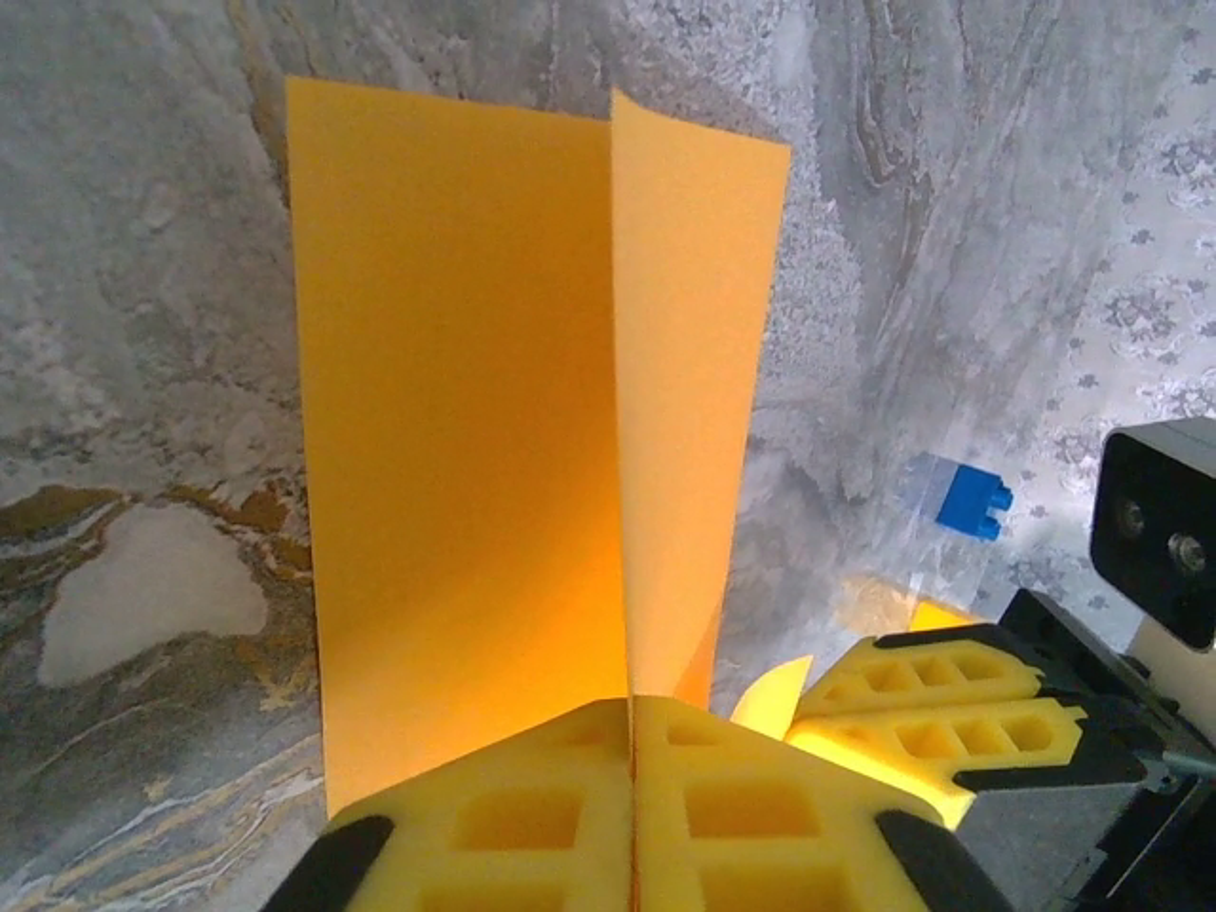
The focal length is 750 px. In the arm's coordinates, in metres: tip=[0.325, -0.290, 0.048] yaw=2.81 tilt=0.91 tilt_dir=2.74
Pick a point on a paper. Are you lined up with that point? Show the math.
Paper: pixel (458, 227)
Where the gripper would land if it went straight down: (474, 640)
Offset right in the picture ≈ 0.007 m (measured in the arm's xy plane; from this camera angle, the point appears left of the landing spot)
Offset up in the picture ≈ 0.057 m
Picture right, in the arm's axes = (cos(yaw), sin(yaw)) = (cos(2.81), sin(2.81)) = (-0.946, 0.326)
Picture up, in the arm's axes = (-sin(yaw), cos(yaw)) = (-0.326, -0.946)
Move = offset right × picture right + offset up × picture up = 0.007 × (-0.946, 0.326) + 0.057 × (-0.326, -0.946) = (-0.025, -0.052) m
New position = tip + move = (0.325, -0.290) + (-0.025, -0.052) = (0.300, -0.342) m
Length of the move = √((-0.025)² + (-0.052)²) = 0.058 m
Lined up (within 0.02 m)? 0.058 ≥ 0.02, so no
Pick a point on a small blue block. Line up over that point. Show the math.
Small blue block: pixel (977, 493)
Where the gripper would land if it went straight down: (474, 640)
Offset right in the picture ≈ 0.293 m
Offset up in the picture ≈ -0.113 m (measured in the arm's xy plane; from this camera angle, the point appears above the landing spot)
Picture right, in the arm's axes = (cos(yaw), sin(yaw)) = (cos(2.81), sin(2.81)) = (-0.946, 0.326)
Picture up, in the arm's axes = (-sin(yaw), cos(yaw)) = (-0.326, -0.946)
Move = offset right × picture right + offset up × picture up = 0.293 × (-0.946, 0.326) + (-0.113) × (-0.326, -0.946) = (-0.240, 0.202) m
New position = tip + move = (0.325, -0.290) + (-0.240, 0.202) = (0.085, -0.088) m
Length of the move = √((-0.240)² + 0.202²) = 0.314 m
Lined up to begin with (within 0.02 m)? 0.314 ≥ 0.02, so no
